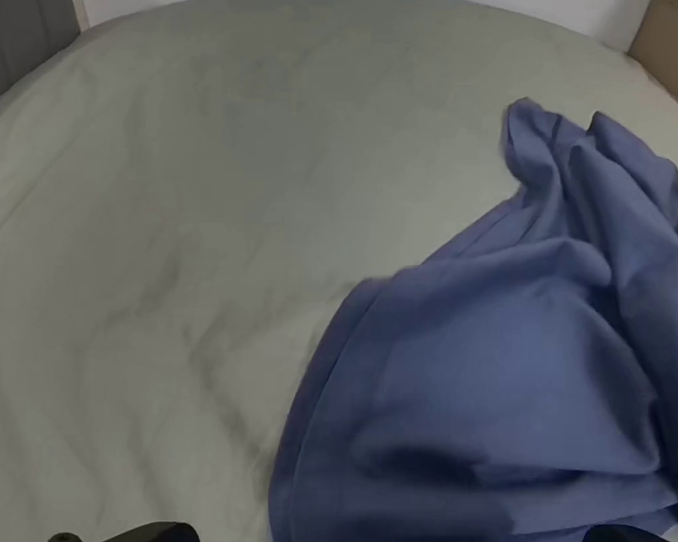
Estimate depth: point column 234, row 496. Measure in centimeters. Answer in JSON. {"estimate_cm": 12.6}
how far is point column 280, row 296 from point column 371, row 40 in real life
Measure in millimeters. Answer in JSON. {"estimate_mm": 409}
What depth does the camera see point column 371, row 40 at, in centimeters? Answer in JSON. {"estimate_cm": 44.1}
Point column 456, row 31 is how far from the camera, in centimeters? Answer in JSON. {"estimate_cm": 51.2}
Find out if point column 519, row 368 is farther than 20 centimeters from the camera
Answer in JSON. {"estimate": false}
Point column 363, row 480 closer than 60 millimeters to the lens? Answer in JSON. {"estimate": false}
